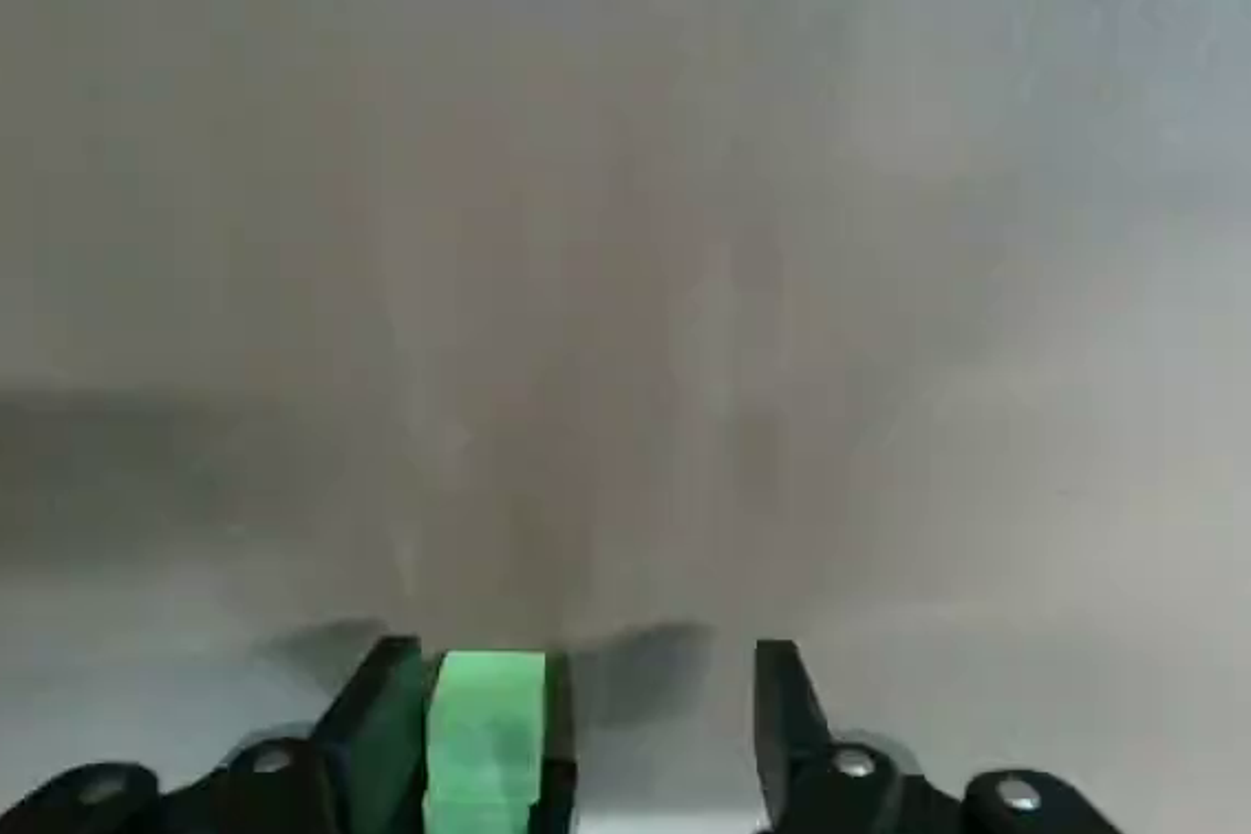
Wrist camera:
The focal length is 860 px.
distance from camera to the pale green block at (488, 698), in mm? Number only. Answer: 147
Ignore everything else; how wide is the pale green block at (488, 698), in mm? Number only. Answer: 19
